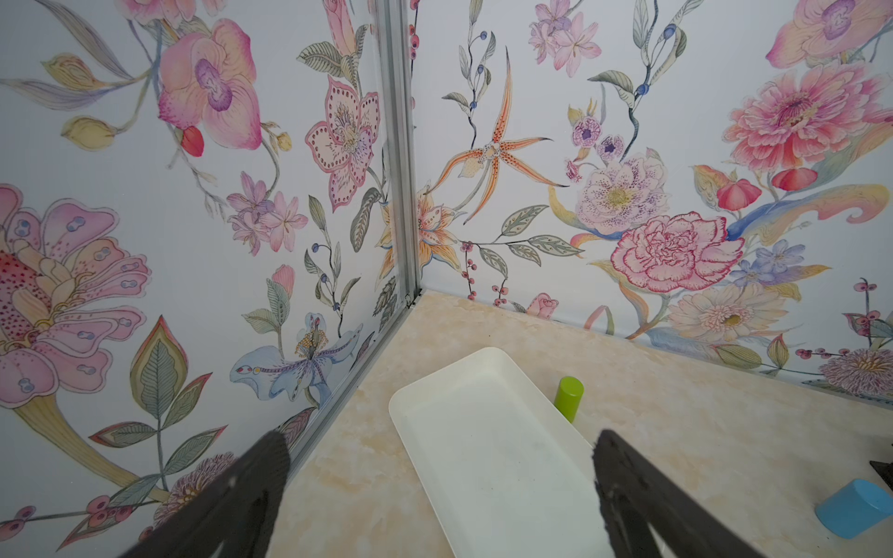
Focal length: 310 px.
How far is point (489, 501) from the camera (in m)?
0.349
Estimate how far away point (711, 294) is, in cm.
48.6
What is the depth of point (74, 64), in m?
0.192
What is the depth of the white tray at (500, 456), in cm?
35.1
